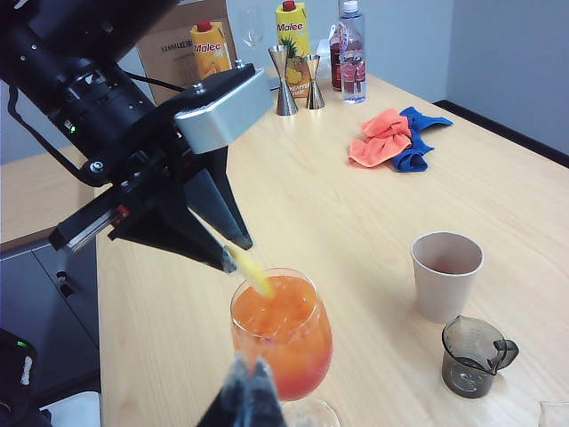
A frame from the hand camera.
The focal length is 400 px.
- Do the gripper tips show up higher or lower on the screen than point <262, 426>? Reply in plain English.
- The gripper tips are higher in the picture.
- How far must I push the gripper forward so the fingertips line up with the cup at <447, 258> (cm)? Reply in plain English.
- Approximately 33.2 centimeters.
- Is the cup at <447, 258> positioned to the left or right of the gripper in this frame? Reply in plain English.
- Hmm, right.
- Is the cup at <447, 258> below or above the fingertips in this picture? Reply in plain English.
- The cup at <447, 258> appears above the fingertips in the picture.
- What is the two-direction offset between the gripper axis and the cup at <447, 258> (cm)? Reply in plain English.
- Move the gripper 19.4 centimeters to the right and 22.3 centimeters down.
